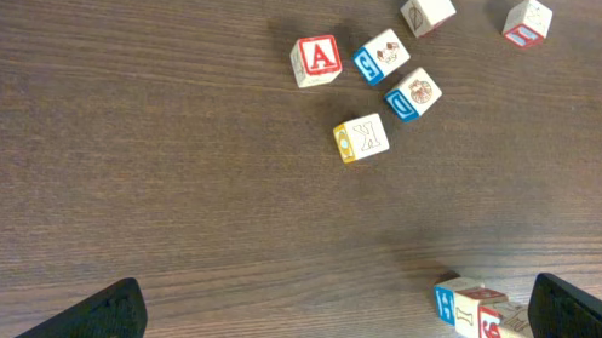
From the wrist camera view, is the pale block seen at (359, 135) on the gripper's left side?
Answer:
no
The bird cube seen at (380, 56) within 20 inches of the fingers' ends?
Answer:
yes
How far ahead, along the approach direction, is the pale block seen at (359, 135) from the gripper fingers in inches? Number only.
Answer:
8.4
